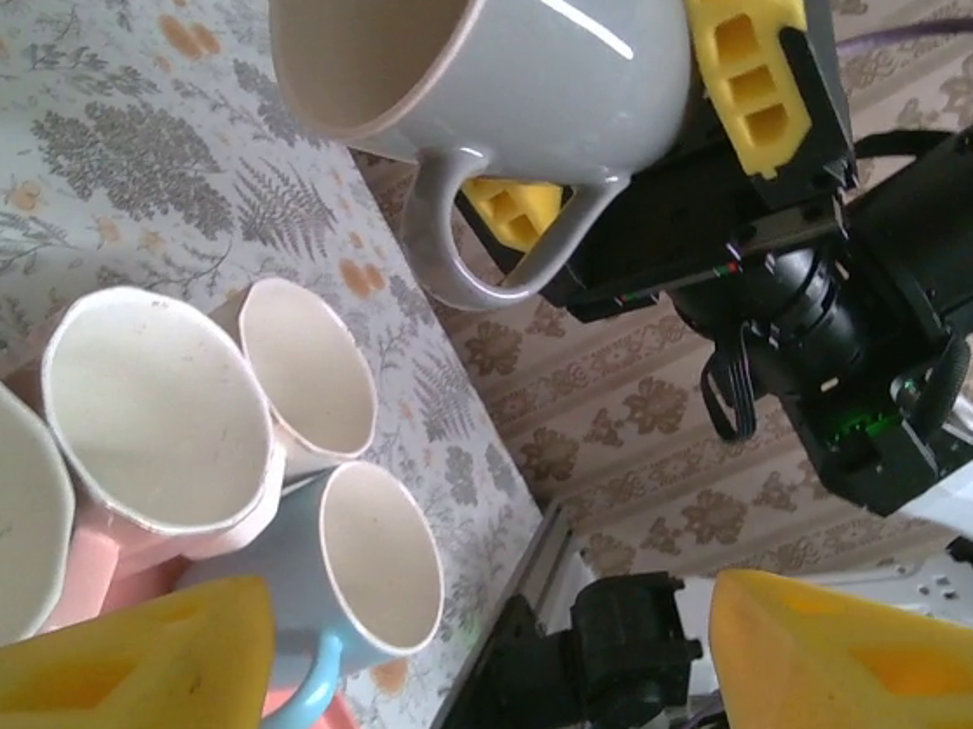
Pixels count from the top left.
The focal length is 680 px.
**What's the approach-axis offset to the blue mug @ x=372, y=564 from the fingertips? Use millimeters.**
175

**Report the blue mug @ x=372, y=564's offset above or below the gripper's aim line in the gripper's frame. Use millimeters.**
down by 156

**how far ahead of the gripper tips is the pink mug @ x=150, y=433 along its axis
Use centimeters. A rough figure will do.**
14

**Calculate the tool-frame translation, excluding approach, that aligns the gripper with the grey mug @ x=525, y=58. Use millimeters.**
right by 7, up by 66

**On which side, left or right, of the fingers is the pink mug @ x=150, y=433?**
left

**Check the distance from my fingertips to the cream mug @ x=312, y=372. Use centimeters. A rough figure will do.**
24

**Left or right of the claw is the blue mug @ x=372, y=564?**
left

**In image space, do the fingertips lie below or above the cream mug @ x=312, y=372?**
Below.

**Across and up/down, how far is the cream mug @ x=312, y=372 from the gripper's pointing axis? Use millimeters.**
left by 81, down by 77

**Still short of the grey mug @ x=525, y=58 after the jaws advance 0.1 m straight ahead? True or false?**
False.

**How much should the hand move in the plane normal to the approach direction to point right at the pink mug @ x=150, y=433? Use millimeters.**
left by 123, down by 63

